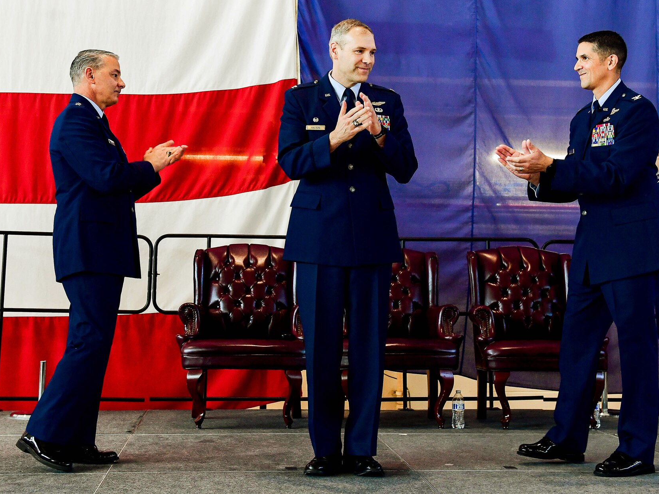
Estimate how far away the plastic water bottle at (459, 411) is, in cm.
436.3
